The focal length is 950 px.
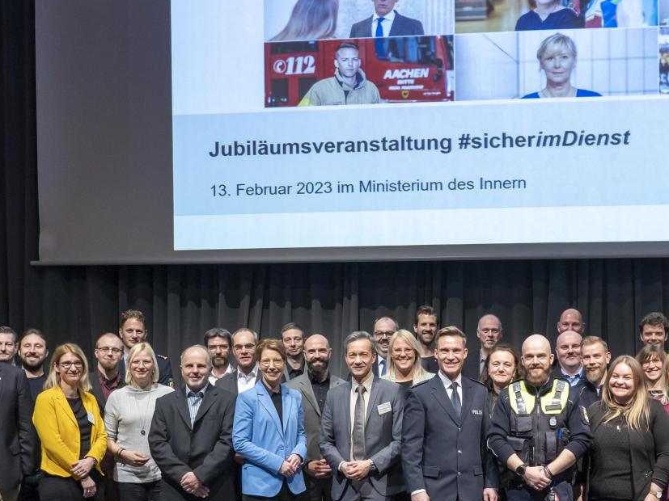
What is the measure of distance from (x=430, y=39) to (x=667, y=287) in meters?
2.10

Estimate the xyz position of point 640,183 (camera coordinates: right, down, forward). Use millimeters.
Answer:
(1760, -391, 5355)

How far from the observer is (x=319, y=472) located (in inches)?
175

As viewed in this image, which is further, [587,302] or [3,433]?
[587,302]

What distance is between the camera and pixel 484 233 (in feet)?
18.2

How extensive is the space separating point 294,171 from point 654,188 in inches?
83.7

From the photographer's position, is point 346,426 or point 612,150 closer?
point 346,426

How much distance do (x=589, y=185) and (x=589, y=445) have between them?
78.5 inches

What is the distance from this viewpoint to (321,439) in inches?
174

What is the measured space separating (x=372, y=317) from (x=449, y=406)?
224 centimetres

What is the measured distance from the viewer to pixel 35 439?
4.58 metres

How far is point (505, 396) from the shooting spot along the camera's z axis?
3.99 metres

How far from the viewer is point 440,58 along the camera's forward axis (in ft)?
18.6

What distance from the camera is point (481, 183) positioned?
557 centimetres

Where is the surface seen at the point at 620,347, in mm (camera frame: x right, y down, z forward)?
(1801, 612, 5818)

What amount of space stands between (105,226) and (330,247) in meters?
1.47

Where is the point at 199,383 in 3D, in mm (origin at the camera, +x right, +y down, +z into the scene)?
(-607, 610, 4384)

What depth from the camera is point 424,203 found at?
5650mm

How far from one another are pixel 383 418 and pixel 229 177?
2239 mm

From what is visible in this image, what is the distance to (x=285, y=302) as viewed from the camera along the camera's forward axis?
628 centimetres
